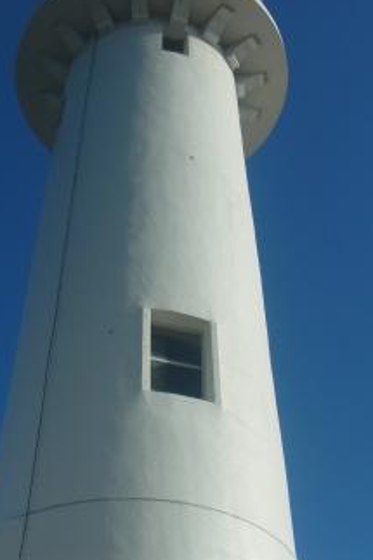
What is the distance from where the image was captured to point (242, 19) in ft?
63.8

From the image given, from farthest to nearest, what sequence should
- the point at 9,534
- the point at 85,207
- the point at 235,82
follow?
the point at 235,82, the point at 85,207, the point at 9,534

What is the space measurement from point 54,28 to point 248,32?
4180 mm

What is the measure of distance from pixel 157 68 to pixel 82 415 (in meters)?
8.29

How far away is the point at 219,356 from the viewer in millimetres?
12536

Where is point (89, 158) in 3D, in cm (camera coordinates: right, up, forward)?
(-170, 212, 1566)

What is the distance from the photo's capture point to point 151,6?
18.9m

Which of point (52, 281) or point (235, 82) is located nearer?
point (52, 281)

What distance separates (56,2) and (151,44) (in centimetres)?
252

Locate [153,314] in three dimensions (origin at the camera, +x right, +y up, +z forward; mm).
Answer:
(-474, -500, 12709)

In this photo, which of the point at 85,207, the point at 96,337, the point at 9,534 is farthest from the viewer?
the point at 85,207

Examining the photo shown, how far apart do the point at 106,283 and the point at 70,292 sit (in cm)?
65

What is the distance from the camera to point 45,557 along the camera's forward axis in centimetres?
1000

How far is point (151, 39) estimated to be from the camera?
18.2 m

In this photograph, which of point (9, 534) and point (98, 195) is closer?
point (9, 534)

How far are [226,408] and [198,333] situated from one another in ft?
4.70

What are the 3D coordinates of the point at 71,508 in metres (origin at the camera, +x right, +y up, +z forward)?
(-1.37, -2.73, 10.41)

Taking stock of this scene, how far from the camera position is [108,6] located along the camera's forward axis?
1894 cm

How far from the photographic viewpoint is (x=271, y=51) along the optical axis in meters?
20.1

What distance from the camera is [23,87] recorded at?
67.6ft

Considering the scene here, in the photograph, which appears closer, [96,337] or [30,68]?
[96,337]

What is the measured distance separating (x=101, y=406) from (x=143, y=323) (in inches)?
59.2

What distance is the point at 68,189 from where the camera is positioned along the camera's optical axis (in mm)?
15459
